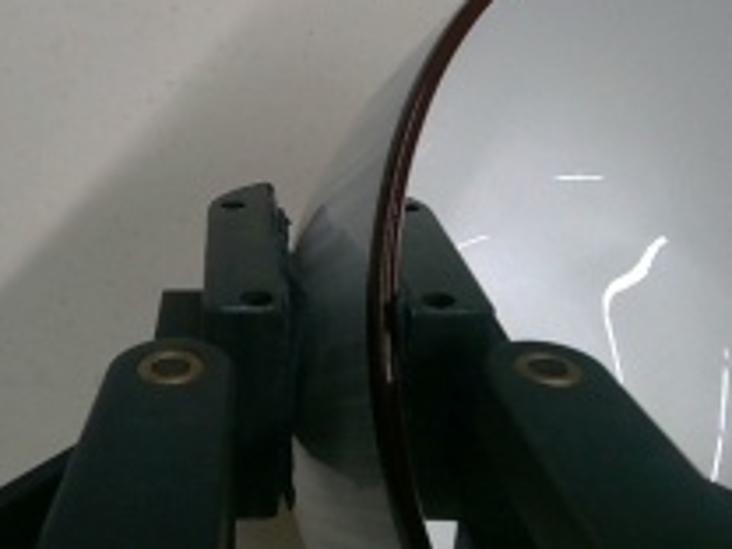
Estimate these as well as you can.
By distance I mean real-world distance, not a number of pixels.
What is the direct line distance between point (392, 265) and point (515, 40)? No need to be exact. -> 6 centimetres
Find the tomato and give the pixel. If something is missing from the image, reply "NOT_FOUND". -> NOT_FOUND
